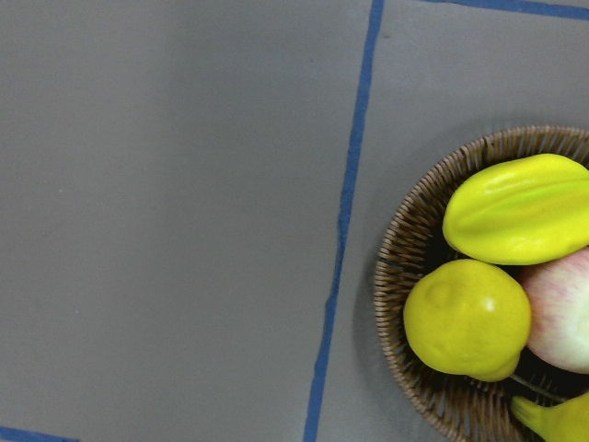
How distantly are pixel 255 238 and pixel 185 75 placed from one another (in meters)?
0.15

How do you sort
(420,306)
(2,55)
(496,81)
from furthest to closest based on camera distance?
(2,55) > (496,81) > (420,306)

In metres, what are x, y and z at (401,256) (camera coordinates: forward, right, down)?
(0.305, 0.076, 0.026)

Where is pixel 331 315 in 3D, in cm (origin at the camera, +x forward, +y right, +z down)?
(33.5, 2.8, 7.5)

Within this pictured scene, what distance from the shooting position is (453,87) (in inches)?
13.31

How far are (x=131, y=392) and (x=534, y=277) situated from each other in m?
0.31

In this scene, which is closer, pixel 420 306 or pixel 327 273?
pixel 420 306

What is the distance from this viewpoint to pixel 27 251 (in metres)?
0.35

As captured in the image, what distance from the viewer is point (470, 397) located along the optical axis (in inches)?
12.04

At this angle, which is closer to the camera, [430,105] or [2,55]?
[430,105]

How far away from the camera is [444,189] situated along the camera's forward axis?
0.30 meters

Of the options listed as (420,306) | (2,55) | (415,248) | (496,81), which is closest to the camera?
(420,306)

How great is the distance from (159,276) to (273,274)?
0.09 meters

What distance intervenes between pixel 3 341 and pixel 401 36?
412 mm

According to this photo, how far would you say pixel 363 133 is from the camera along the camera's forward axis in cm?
34.1

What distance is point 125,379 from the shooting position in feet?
1.13

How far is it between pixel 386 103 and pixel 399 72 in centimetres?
2.7

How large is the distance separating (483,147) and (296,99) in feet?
0.48

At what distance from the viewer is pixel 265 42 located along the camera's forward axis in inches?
13.73

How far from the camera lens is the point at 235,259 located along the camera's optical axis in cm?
34.3

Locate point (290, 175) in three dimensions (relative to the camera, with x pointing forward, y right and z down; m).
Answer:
(0.343, -0.004, -0.036)

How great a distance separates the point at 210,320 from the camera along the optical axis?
343 mm

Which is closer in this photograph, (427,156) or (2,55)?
(427,156)
